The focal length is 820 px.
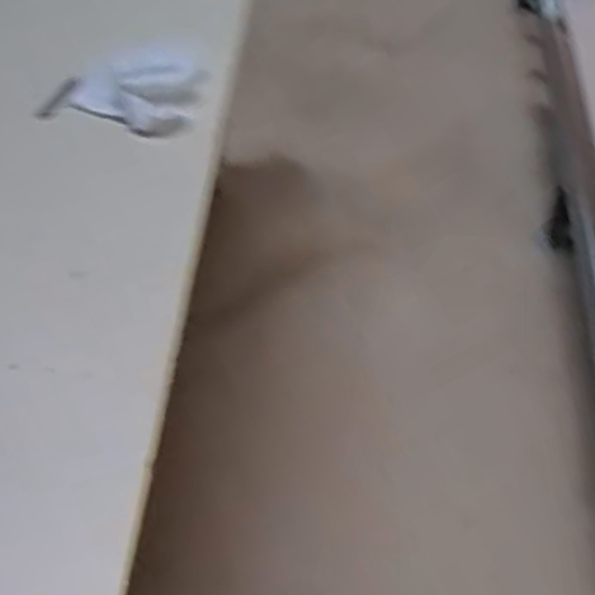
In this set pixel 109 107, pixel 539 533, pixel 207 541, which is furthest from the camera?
pixel 207 541

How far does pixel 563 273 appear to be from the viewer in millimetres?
1926

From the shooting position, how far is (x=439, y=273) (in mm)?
2060

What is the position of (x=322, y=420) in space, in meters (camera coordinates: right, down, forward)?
(0.061, 0.294, 1.949)

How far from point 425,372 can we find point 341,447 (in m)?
0.271

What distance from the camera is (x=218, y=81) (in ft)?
4.389

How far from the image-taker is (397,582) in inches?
71.64

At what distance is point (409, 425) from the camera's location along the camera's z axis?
1944 mm

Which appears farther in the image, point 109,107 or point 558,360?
point 558,360

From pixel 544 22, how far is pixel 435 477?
61.28 inches

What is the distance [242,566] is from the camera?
79.11 inches

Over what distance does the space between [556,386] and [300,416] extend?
59.2 centimetres

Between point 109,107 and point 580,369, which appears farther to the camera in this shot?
point 580,369

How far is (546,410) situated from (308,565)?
65.0 centimetres

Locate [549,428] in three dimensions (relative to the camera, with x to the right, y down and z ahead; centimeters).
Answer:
(57.0, 29.5, 185.4)

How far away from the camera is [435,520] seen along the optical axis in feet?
6.104

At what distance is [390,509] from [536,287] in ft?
2.057

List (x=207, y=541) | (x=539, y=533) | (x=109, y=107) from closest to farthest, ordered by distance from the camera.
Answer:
(x=109, y=107), (x=539, y=533), (x=207, y=541)

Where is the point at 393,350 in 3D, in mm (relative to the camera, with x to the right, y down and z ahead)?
(235, 130, 1994)

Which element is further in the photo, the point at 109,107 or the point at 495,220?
the point at 495,220

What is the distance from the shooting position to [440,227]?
2.124 m

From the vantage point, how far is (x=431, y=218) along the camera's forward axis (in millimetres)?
2139

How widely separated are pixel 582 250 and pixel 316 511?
853 mm
